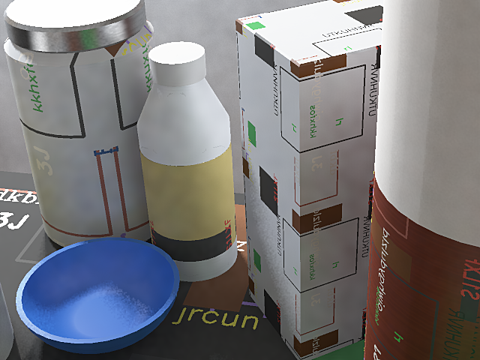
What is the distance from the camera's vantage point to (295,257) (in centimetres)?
37.0

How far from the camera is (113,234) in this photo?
476 mm

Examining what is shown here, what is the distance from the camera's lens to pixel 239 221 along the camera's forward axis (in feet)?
1.68

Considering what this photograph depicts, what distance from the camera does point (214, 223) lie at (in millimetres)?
445

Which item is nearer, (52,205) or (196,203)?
(196,203)

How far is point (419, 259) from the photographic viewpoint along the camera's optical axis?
24.5 cm

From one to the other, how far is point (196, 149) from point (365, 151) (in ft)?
0.34

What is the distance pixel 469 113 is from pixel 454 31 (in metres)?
0.02

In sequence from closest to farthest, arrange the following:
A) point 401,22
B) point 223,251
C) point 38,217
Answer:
point 401,22, point 223,251, point 38,217

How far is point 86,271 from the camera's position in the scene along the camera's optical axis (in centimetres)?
45.7

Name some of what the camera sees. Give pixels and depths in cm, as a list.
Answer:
- jar [83,112]: 43.0 cm
- bottle [187,164]: 41.9 cm

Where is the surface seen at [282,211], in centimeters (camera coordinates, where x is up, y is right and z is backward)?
(-1.5, 2.0, -36.9)

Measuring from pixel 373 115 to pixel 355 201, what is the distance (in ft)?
0.14

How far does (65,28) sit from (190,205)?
0.12 metres

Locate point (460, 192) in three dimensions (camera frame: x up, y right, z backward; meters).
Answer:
(-0.004, 0.063, -0.223)

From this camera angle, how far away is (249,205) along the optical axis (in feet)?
1.34

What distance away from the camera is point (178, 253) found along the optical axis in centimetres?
45.3

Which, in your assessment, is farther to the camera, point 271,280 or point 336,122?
point 271,280
